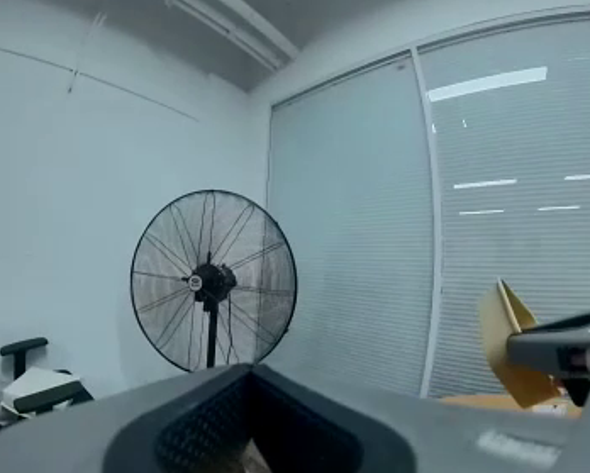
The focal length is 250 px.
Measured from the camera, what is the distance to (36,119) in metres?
0.80

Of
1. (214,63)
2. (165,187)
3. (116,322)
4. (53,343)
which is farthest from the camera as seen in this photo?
(214,63)

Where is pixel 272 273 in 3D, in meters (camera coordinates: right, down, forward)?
(-0.091, 0.152, 1.030)

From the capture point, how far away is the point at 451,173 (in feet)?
3.57

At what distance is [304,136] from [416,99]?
0.70 metres

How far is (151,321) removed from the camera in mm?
867

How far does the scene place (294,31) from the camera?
5.629 feet

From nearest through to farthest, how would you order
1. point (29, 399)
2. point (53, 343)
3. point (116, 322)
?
point (29, 399), point (53, 343), point (116, 322)

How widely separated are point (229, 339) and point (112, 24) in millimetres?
1964

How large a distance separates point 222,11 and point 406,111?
4.123 ft

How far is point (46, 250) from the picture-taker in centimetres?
86.4

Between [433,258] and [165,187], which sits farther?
[165,187]

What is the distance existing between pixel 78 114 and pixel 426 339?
203.1 centimetres

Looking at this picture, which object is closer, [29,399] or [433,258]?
[29,399]

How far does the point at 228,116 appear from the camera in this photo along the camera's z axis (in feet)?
5.88

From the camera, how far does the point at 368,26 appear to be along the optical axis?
4.444 feet

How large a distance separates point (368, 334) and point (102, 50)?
2.17 metres

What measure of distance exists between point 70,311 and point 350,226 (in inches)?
59.45

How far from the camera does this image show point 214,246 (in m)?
1.00

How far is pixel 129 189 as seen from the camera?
1.21 m

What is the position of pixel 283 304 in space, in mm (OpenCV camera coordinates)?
(-40, 272, 1006)

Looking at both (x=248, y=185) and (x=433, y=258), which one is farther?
(x=248, y=185)

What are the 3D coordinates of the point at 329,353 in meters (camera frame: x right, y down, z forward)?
(0.201, 0.630, 1.328)
